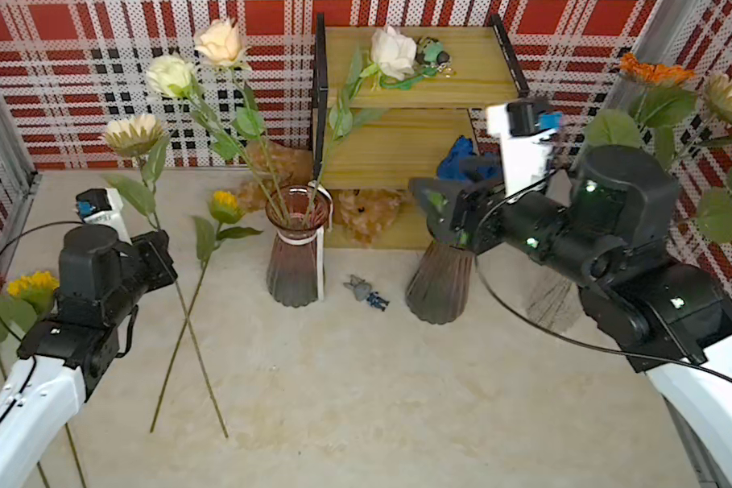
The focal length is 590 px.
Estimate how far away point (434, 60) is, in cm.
90.1
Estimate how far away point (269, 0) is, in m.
0.992
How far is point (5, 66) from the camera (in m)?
1.085
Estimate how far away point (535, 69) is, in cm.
110.3
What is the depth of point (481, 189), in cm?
55.1
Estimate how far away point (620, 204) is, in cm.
45.1
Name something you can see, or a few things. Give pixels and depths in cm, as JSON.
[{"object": "pink glass vase with ribbon", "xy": [299, 214], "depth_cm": 93.9}, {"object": "pale green rose", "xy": [170, 75], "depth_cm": 80.0}, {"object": "cream rose", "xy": [222, 41], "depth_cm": 78.3}, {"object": "green toy with lanyard", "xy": [432, 57], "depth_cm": 90.2}, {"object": "small grey toy figure", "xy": [361, 287], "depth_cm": 102.8}, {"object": "brown teddy bear", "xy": [358, 212], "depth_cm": 106.2}]
